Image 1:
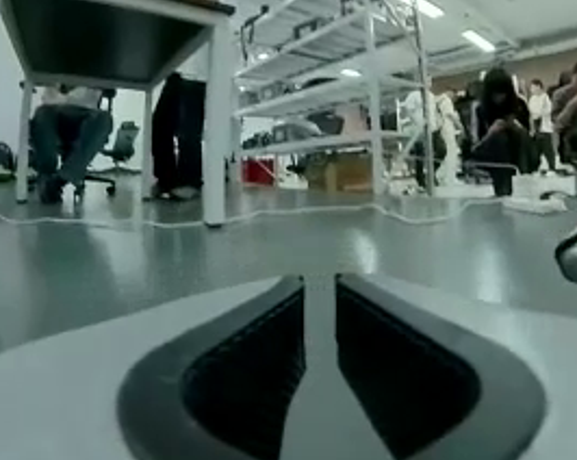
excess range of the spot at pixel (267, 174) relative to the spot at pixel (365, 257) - 2.56 m
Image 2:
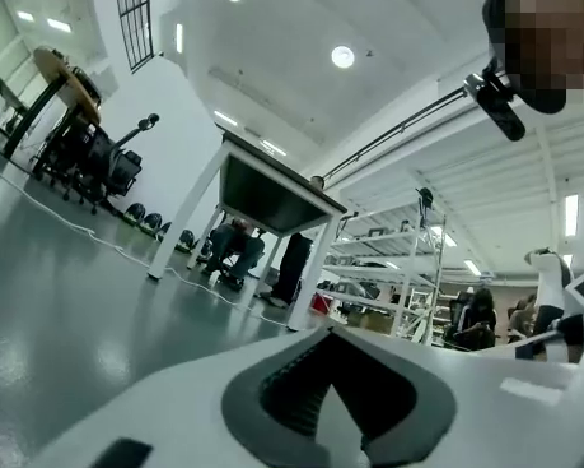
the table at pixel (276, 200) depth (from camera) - 1.31 m
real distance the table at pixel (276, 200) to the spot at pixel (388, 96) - 5.05 m
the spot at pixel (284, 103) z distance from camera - 5.71 m
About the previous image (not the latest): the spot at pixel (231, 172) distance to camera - 3.08 m
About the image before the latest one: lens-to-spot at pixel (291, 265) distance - 0.65 m
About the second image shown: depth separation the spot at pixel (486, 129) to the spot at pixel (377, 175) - 1.56 m
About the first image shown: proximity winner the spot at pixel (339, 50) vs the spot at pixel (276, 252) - The spot at pixel (276, 252)
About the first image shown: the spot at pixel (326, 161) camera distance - 2.29 m
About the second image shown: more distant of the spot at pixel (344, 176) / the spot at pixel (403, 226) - The spot at pixel (344, 176)
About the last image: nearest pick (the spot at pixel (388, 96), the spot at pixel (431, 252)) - The spot at pixel (431, 252)
